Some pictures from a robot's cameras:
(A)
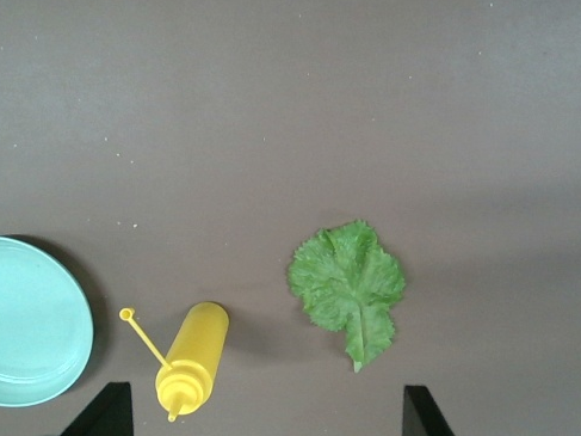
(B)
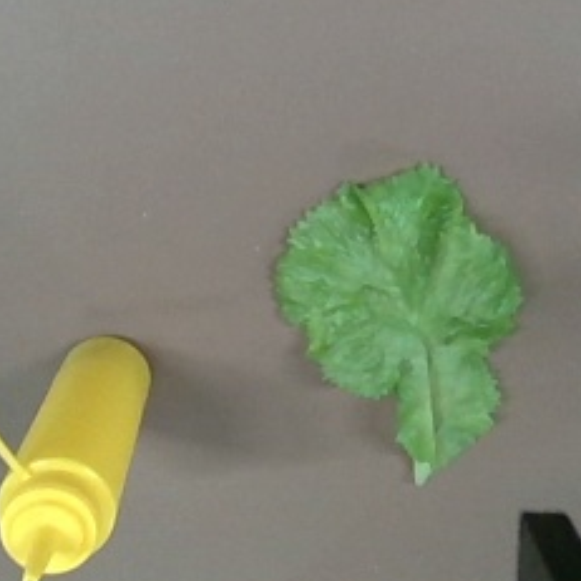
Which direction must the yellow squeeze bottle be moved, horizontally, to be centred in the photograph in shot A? Right.
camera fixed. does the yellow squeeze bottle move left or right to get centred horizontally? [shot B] Right.
